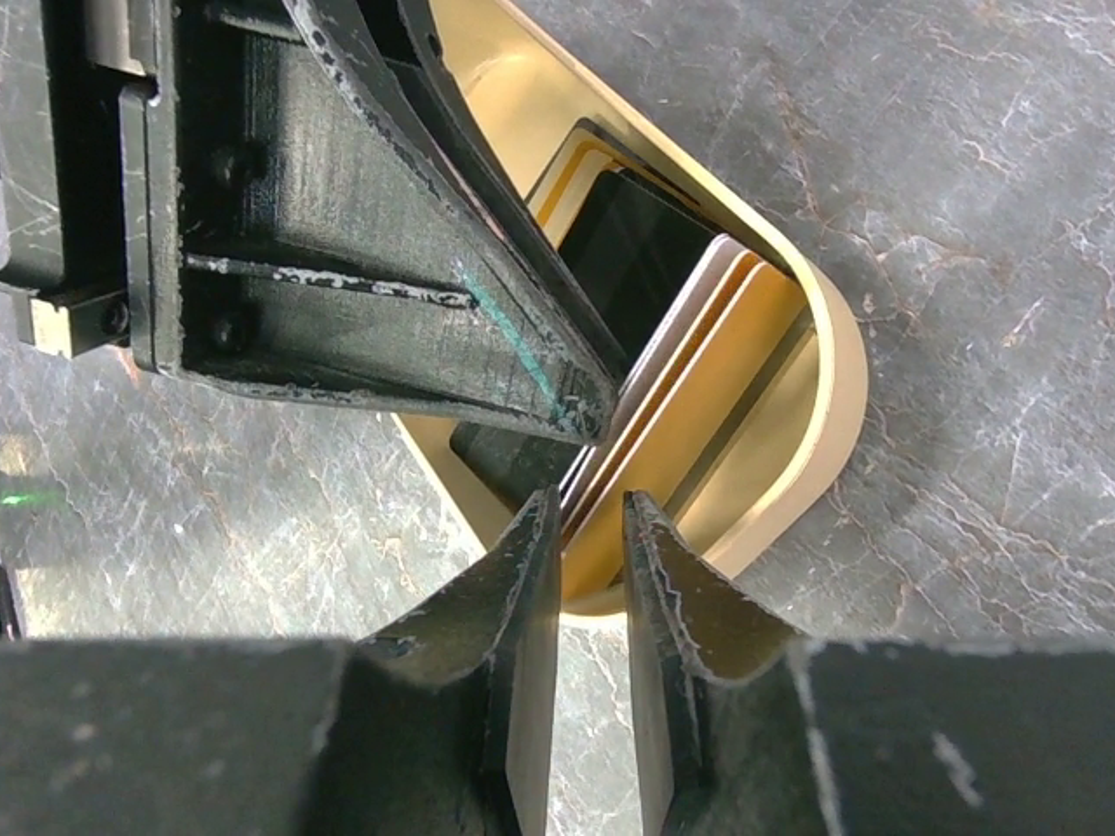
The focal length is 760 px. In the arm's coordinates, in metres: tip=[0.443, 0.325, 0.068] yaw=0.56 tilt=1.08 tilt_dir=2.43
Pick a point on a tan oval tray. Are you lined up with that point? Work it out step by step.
Tan oval tray: pixel (535, 91)
Where the gripper would land, going straight down: (601, 505)
Error right in the picture: about -0.051 m
Error up in the picture: about 0.129 m
Picture right, in the arm's axes = (cos(yaw), sin(yaw)) = (cos(0.56), sin(0.56)) = (0.847, 0.531)
Picture up, in the arm's axes = (-sin(yaw), cos(yaw)) = (-0.531, 0.847)
Move = error right * picture right + error up * picture up = -0.051 * (0.847, 0.531) + 0.129 * (-0.531, 0.847) = (-0.112, 0.082) m
New position = tip + move = (0.443, 0.325) + (-0.112, 0.082) = (0.331, 0.407) m
Distance to move = sqrt((-0.112)^2 + 0.082^2) = 0.139 m
Lined up (within 0.02 m)? 0.139 >= 0.02, so no
